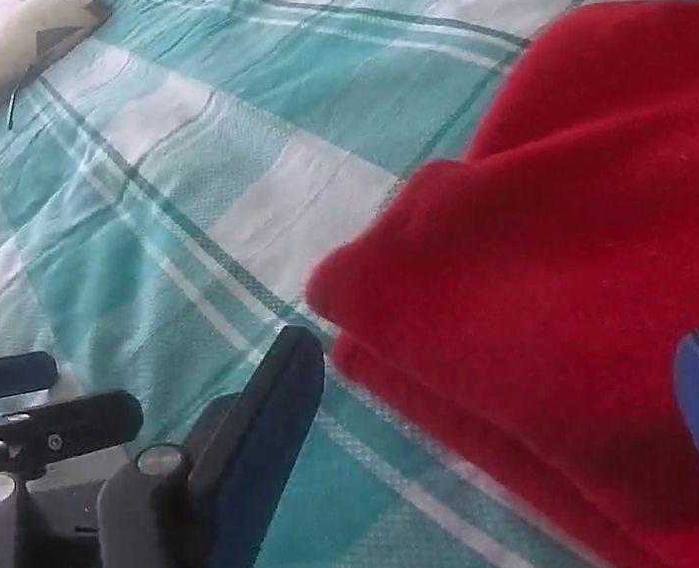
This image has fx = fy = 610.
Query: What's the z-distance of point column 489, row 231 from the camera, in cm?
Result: About 17.4 centimetres.
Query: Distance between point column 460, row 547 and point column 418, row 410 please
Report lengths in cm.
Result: Looks like 4.5 centimetres.
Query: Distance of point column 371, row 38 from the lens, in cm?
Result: That's 33.5 centimetres.
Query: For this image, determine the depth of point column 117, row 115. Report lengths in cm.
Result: Its depth is about 41.6 centimetres.
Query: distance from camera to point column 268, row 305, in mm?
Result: It's roughly 257 millimetres from the lens.
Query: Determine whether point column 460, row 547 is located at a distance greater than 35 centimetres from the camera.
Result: No
